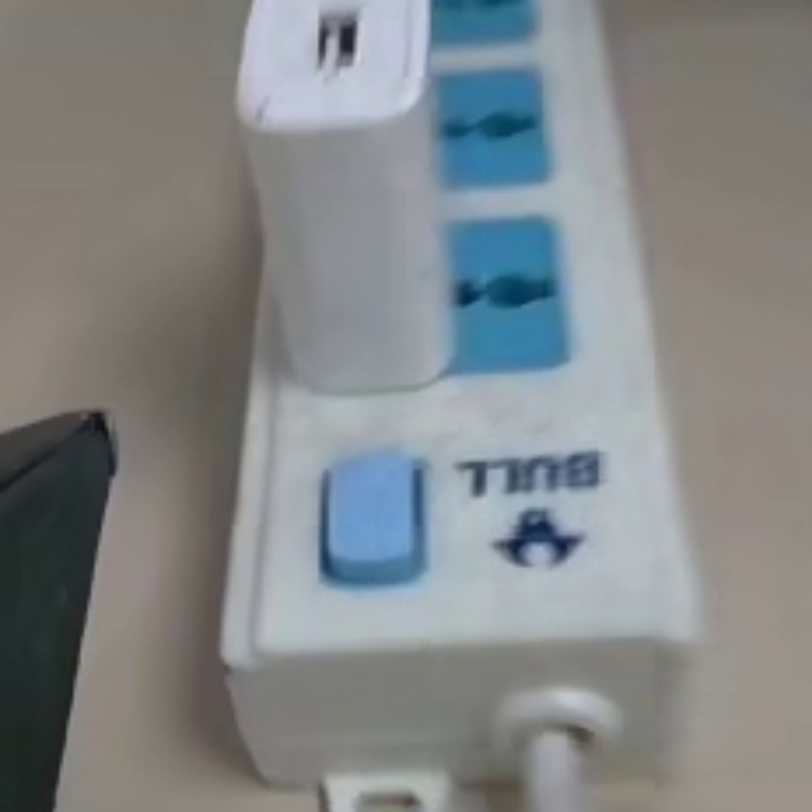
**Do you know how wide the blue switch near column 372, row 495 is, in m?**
0.011 m

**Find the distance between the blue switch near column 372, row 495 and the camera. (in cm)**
16.1 cm

